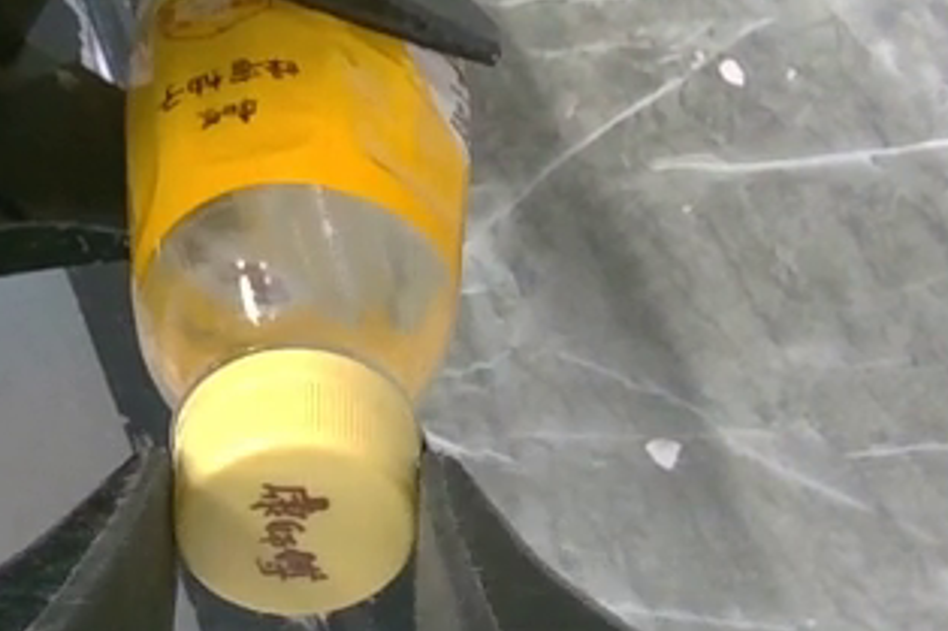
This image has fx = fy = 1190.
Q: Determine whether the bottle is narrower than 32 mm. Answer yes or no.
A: No
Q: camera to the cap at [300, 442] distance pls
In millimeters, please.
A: Measured from the camera, the cap at [300, 442] is 134 mm away.
